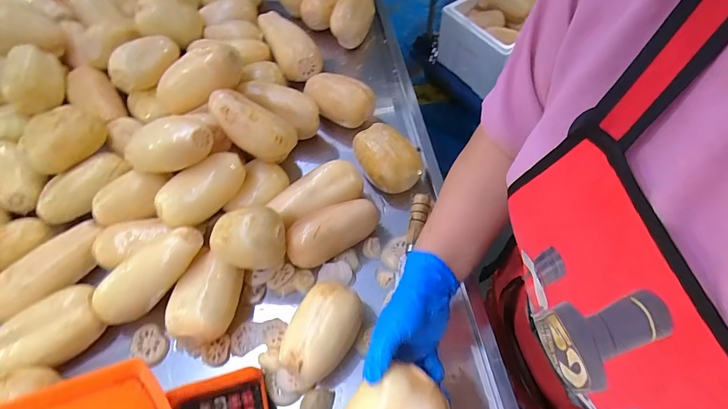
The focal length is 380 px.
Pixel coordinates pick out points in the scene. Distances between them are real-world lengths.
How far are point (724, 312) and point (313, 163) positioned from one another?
62.3cm

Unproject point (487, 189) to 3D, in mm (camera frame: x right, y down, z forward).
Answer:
(134, -16, 408)

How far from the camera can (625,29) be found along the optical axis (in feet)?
0.682

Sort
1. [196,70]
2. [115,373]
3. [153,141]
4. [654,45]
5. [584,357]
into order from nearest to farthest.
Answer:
[654,45]
[584,357]
[115,373]
[153,141]
[196,70]

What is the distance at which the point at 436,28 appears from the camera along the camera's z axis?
1.794 metres

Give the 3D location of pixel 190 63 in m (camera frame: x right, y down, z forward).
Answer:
(-0.255, -0.208, 0.552)

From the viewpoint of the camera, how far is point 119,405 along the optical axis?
0.381 m

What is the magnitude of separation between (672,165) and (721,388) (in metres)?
0.106

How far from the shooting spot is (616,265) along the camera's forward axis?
0.711ft

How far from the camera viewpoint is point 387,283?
54.6 centimetres

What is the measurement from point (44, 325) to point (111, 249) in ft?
0.384

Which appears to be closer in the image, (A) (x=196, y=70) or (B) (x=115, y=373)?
(B) (x=115, y=373)

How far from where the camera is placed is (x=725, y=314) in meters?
0.172

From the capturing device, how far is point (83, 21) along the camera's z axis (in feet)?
2.932

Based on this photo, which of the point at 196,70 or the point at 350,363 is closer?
the point at 350,363

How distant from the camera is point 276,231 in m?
0.492

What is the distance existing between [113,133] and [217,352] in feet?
1.443

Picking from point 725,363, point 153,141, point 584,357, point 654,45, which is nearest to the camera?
point 725,363

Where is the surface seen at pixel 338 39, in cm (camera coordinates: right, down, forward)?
(-5.6, -36.2, 82.5)

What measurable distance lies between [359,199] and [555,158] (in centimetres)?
34.3

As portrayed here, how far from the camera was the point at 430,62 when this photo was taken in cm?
187.4

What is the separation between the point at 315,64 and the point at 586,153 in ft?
2.045

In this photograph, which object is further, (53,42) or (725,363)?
(53,42)
